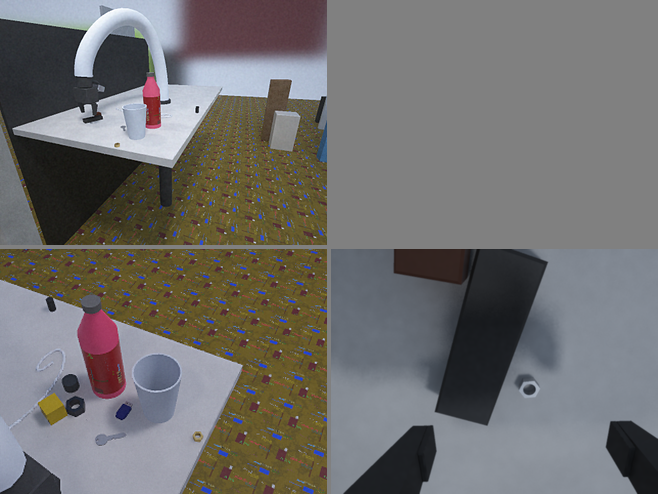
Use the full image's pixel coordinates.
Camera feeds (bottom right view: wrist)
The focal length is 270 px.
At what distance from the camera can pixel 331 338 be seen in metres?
0.135

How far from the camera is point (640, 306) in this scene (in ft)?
0.414

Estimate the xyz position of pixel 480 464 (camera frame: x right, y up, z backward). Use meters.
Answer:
(-0.009, -0.059, -0.170)

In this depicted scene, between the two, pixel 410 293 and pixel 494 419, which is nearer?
pixel 410 293

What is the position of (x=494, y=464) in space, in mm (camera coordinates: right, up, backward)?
(0, -59, -170)

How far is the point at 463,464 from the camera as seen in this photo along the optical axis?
0.557 ft

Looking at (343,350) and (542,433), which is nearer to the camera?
(343,350)

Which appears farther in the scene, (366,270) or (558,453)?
(558,453)

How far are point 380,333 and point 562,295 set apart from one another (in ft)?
0.294

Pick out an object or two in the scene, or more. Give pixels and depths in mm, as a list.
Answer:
- nut [528, 392]: 144 mm
- block [488, 332]: 115 mm

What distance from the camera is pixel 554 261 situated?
118 millimetres

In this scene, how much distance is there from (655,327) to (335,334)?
0.515 ft

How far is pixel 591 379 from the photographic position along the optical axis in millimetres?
143

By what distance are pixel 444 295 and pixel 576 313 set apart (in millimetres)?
63

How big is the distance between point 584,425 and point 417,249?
125 mm

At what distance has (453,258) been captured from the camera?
0.095 meters

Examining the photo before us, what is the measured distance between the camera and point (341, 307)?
0.420ft

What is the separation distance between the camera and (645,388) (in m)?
0.145
